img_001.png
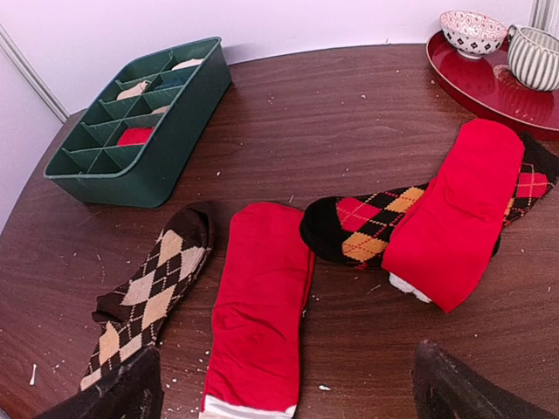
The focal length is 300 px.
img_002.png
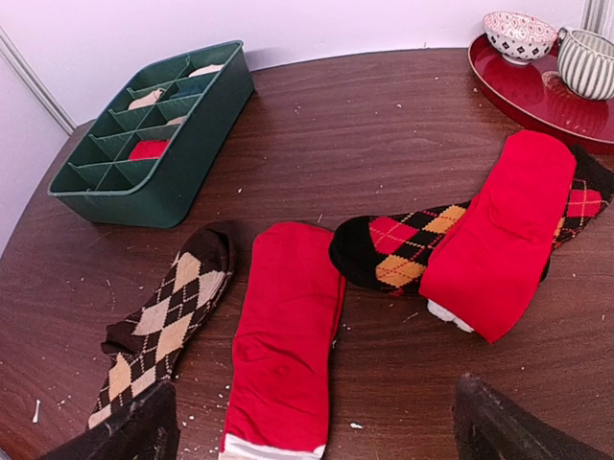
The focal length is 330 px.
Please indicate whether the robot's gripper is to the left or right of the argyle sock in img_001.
right
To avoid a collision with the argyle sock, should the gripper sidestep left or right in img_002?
right
